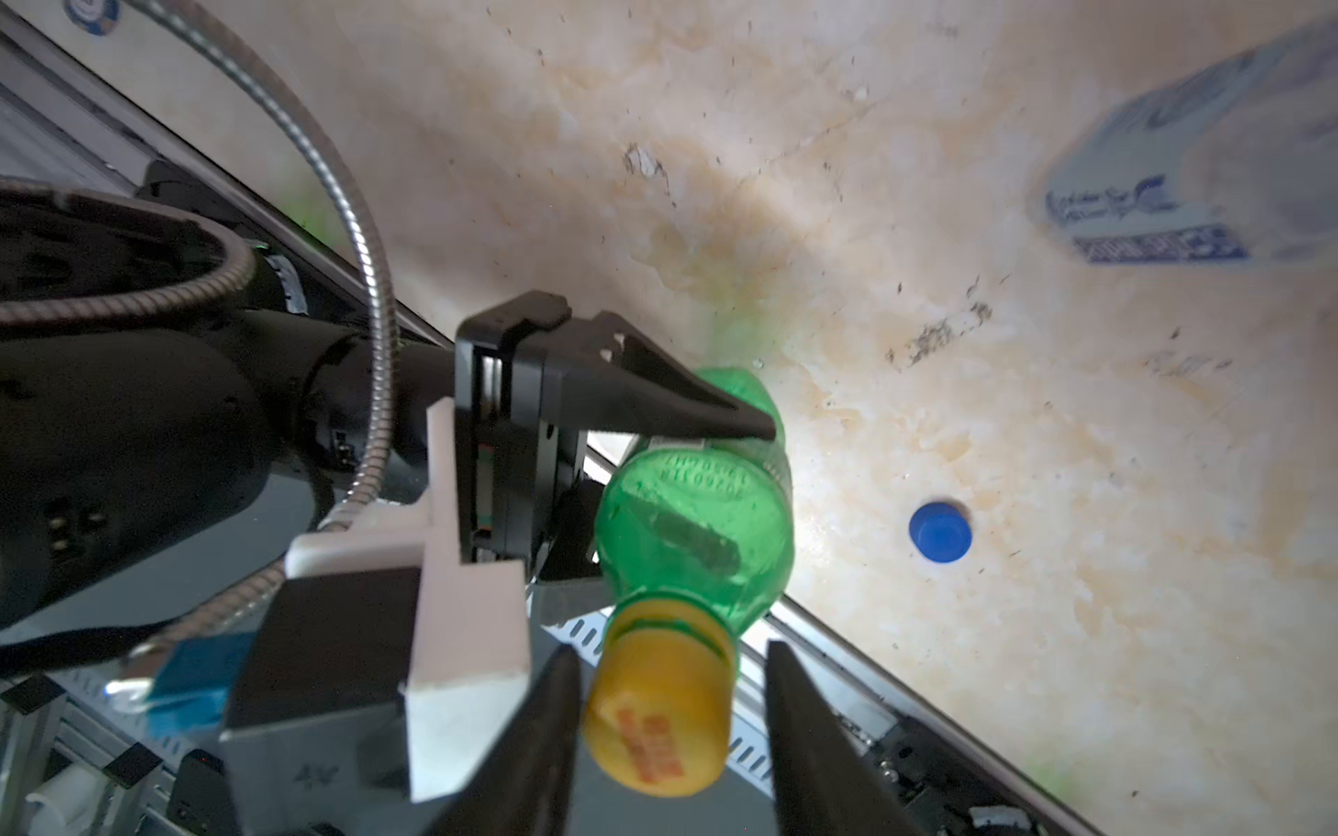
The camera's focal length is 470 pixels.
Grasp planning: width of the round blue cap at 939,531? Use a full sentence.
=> The physical width of the round blue cap at 939,531 comes out to 1.2 in.
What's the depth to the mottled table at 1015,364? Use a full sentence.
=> The camera sees the mottled table at a depth of 10.4 in.
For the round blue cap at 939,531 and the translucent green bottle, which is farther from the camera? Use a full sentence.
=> When the round blue cap at 939,531 and the translucent green bottle are compared by camera distance, the farther is the round blue cap.
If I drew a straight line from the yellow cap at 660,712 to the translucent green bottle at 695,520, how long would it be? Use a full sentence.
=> A straight line from the yellow cap at 660,712 to the translucent green bottle would be 2.0 in long.
